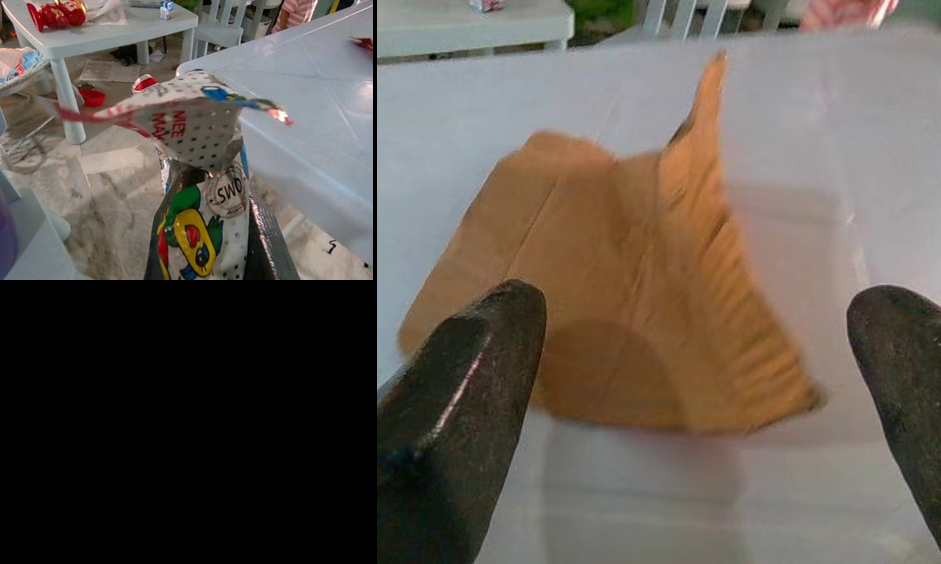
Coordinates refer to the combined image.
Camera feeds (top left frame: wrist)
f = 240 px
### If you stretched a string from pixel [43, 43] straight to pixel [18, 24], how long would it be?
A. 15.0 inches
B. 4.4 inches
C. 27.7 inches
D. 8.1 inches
D

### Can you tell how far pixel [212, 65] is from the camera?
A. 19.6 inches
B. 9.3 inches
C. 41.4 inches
B

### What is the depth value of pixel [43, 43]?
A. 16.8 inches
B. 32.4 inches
B

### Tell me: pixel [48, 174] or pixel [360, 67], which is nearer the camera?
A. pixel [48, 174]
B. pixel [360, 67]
B

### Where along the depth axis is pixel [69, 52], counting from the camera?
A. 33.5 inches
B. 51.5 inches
A

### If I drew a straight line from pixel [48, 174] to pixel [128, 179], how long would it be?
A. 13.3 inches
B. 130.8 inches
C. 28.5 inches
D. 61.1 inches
A

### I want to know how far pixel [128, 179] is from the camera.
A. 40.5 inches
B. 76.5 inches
A

